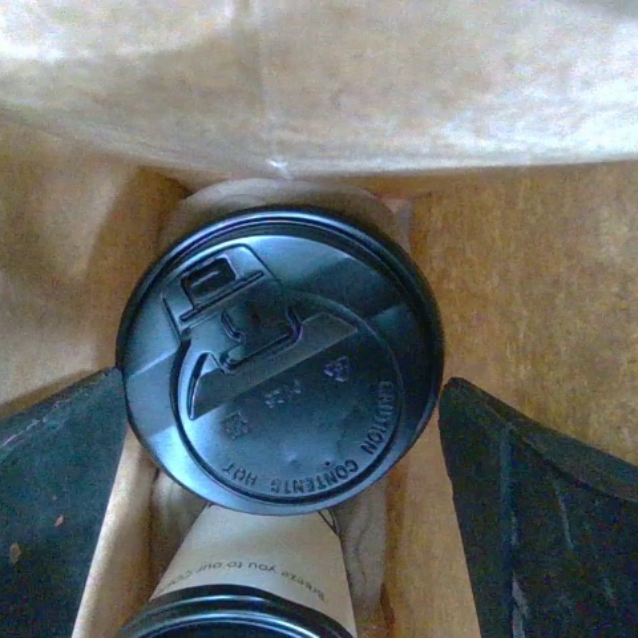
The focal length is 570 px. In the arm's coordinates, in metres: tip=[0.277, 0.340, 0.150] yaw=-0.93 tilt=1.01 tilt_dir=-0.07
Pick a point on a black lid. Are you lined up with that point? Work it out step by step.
Black lid: at (279, 338)
Where the gripper would land if it went straight down: (281, 384)
Error right in the image: about -0.003 m
Error up in the image: about 0.013 m
Image right, in the arm's axes = (cos(yaw), sin(yaw)) = (cos(-0.93), sin(-0.93)) = (0.598, -0.802)
Image up, in the arm's axes = (-sin(yaw), cos(yaw)) = (0.802, 0.598)
Move = error right * image right + error up * image up = -0.003 * (0.598, -0.802) + 0.013 * (0.802, 0.598) = (0.009, 0.010) m
Goal = tip + move = (0.277, 0.340) + (0.009, 0.010) = (0.286, 0.350) m
Length of the move = sqrt(0.009^2 + 0.010^2) = 0.013 m
Lined up (within 0.02 m)? 0.013 < 0.02, so yes
